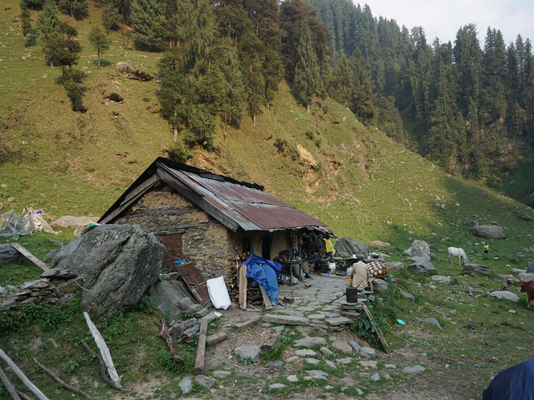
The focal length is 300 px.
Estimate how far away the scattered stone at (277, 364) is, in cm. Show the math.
Opposite edges: (269, 366), (284, 362)
Actual size ≈ 35.8 cm
Apparent size = sqrt((284 - 269)^2 + (366 - 362)^2) = 16 px
Depth = focal length * actual size / apparent size = 300 * 35.8 / 16 = 671.2 cm
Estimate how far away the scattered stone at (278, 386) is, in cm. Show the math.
Opposite edges: (269, 386), (285, 385)
Actual size ≈ 33.6 cm
Apparent size = sqrt((285 - 269)^2 + (386 - 385)^2) = 16 px
Depth = focal length * actual size / apparent size = 300 * 33.6 / 16 = 630.0 cm
